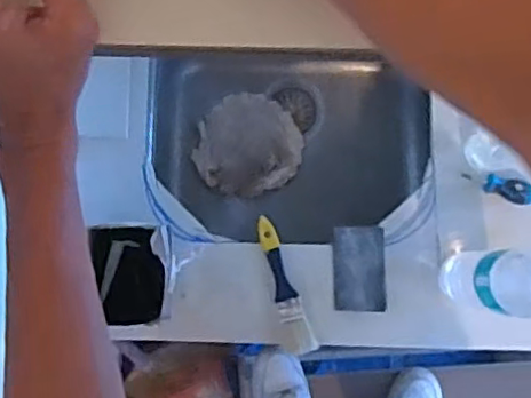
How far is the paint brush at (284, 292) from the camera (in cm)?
94.4
